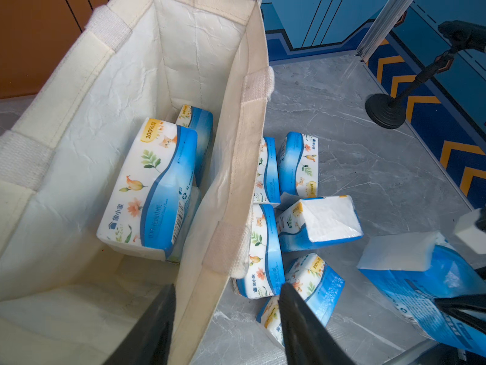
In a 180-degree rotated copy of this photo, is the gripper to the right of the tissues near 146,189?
No.
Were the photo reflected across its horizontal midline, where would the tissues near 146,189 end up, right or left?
Left.
